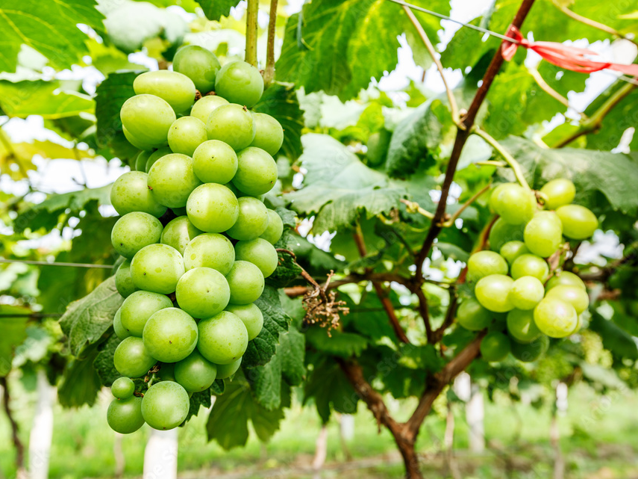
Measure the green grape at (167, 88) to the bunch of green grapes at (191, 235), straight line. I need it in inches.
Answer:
Roughly 2.9 inches
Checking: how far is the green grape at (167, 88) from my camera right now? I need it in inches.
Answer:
Roughly 10.3 inches
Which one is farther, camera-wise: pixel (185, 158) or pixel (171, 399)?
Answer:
Pixel (185, 158)
